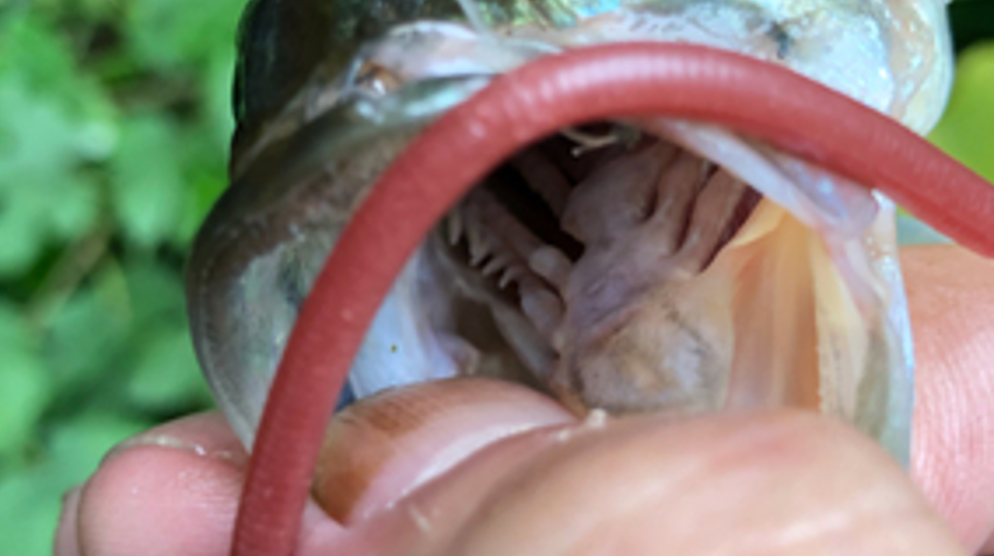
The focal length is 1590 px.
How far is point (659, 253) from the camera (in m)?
0.151
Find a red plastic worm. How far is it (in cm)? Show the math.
Position in the image: (474, 159)
Endpoints: (250, 459), (824, 89)
Span in pixels = sqrt((824 - 250)^2 + (459 - 89)^2) = 683 px
Actual span: about 5.0 cm
Distance = focal length * actual span / span in pixels = 1590 * 5.0 / 683 = 11.6 cm
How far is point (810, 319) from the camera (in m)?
0.138
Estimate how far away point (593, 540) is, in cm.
11.3
